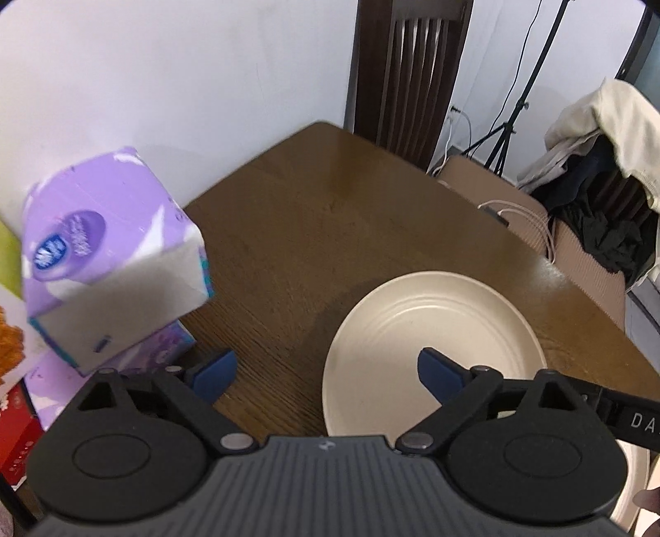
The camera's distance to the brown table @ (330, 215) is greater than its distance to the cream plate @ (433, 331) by 6.7 centimetres.
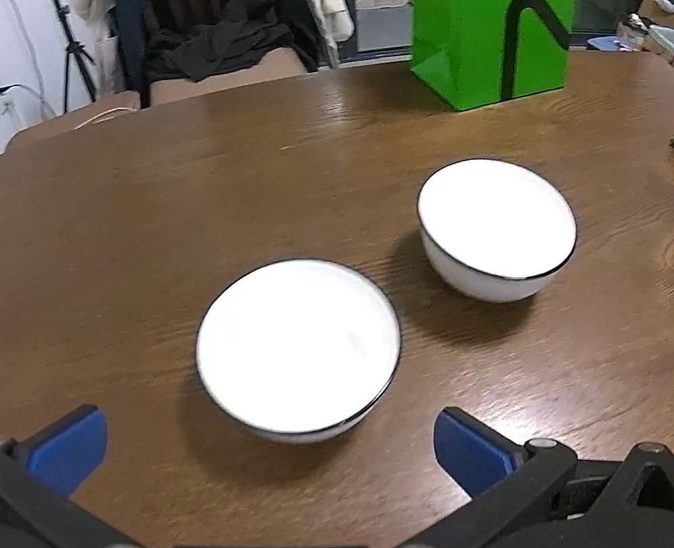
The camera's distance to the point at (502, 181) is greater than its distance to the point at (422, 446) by 7.3 centimetres.
